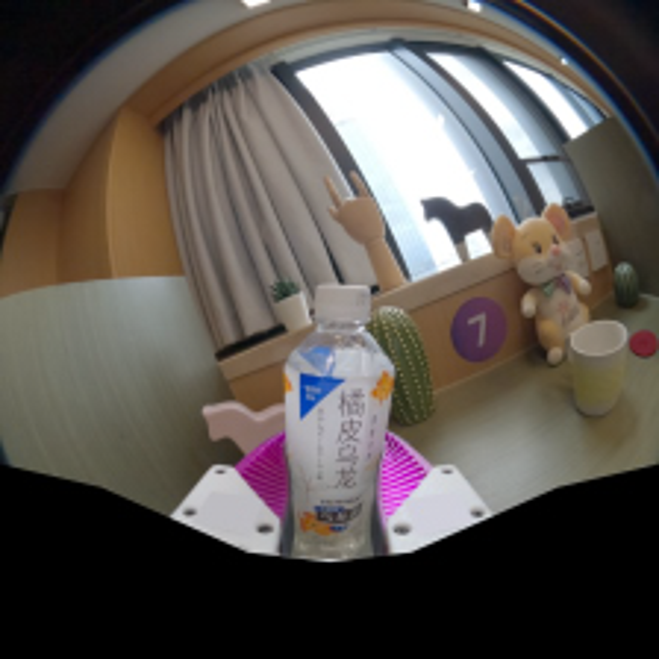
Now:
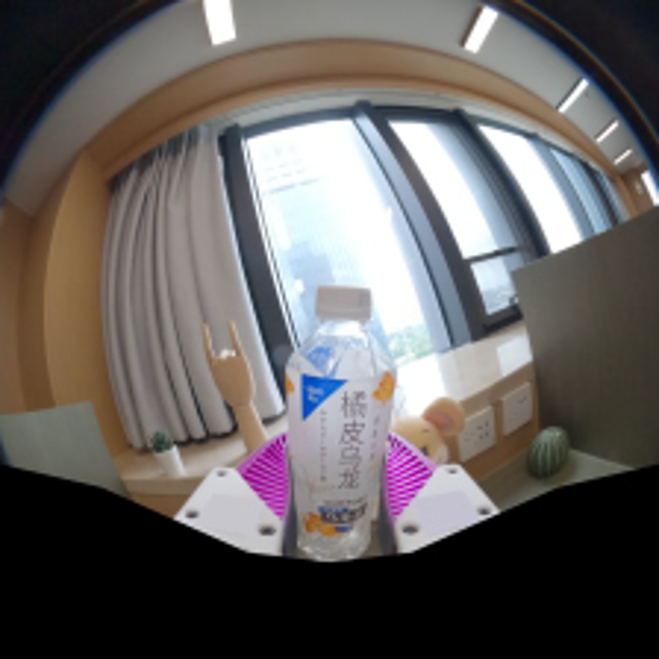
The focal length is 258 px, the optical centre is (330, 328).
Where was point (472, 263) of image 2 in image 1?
[528, 163]
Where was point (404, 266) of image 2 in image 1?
[471, 163]
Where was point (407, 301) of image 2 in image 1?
[480, 193]
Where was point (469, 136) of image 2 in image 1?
[496, 67]
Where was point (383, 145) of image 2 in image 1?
[428, 69]
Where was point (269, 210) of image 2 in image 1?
[337, 121]
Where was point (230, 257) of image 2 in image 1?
[319, 148]
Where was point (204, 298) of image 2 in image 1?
[301, 181]
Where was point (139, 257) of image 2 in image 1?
[219, 163]
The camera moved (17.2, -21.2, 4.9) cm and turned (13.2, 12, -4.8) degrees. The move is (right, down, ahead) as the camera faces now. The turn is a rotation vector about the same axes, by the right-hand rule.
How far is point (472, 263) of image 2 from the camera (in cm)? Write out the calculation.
Same point in image 1: (528, 163)
Lens distortion: too large to triangulate
Estimated depth ≈ 99.9 cm
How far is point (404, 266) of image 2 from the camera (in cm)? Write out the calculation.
Same point in image 1: (471, 163)
Lens distortion: too large to triangulate
Estimated depth ≈ 110.3 cm
